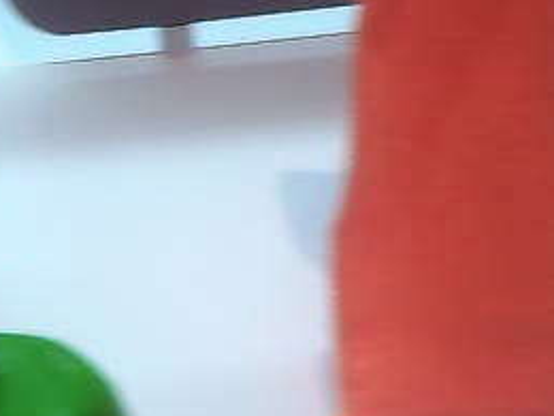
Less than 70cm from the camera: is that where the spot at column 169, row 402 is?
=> Yes
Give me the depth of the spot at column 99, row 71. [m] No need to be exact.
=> Approximately 0.60m
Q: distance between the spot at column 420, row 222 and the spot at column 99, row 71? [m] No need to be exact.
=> Approximately 0.34m
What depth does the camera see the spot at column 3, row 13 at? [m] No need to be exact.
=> Approximately 0.69m
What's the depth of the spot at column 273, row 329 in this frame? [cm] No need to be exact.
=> Approximately 36cm
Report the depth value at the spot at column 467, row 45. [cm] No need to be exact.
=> Approximately 29cm
